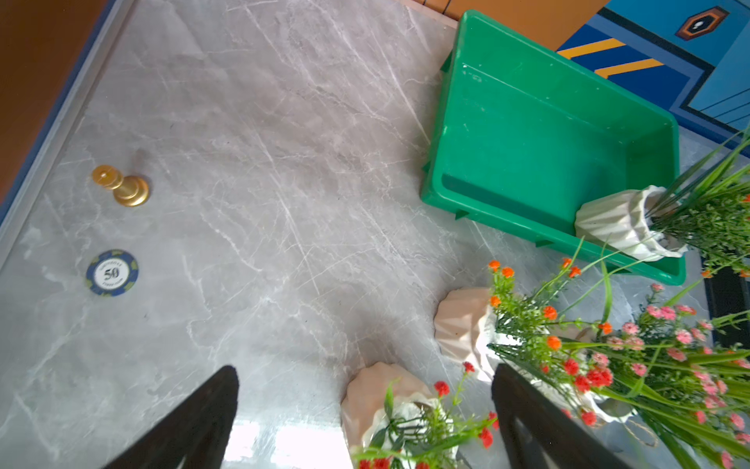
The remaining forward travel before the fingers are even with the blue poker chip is 14.4 cm.
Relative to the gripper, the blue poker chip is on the left.
